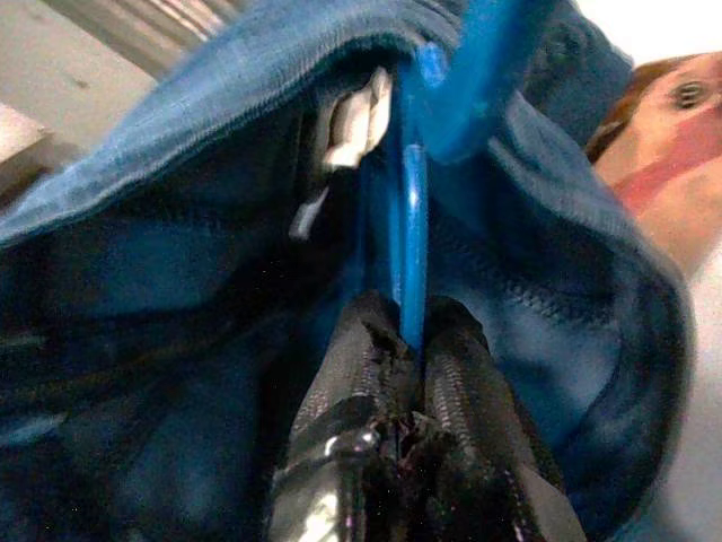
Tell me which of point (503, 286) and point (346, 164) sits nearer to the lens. point (346, 164)
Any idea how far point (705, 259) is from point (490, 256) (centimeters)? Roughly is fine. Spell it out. seven centimetres
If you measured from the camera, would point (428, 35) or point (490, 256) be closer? point (428, 35)
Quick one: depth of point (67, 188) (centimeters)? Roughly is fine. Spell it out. ten centimetres
